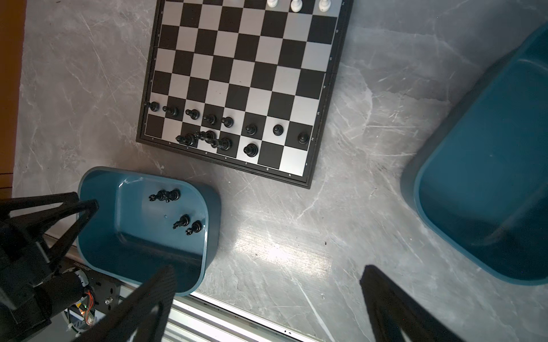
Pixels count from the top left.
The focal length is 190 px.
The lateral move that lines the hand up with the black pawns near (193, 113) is one hundred sixteen millimetres to the left.
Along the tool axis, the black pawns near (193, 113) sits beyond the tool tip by two hundred fifty millimetres.
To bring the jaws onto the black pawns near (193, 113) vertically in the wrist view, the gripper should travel nineteen millimetres up.
